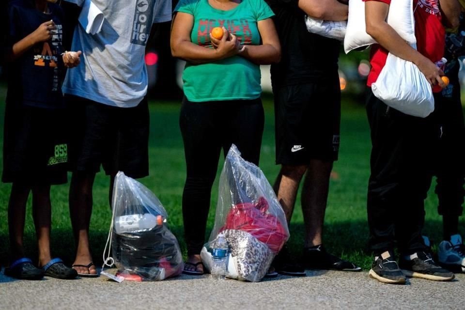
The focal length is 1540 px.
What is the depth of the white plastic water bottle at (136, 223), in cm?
955.5
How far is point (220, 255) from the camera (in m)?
9.742
